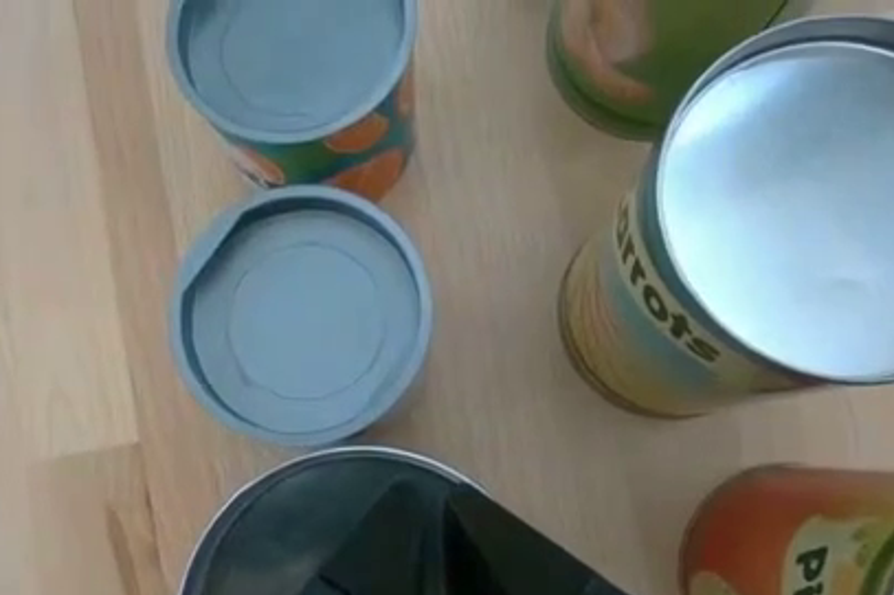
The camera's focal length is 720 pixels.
In image terms, the vertical direction the orange can at (857, 569) must move to reach the silver-topped can at (818, 253) is up.
To line up with the silver-topped can at (818, 253), the gripper should sidestep right.
The orange can at (857, 569) is, relative to the gripper in this image, on the right.
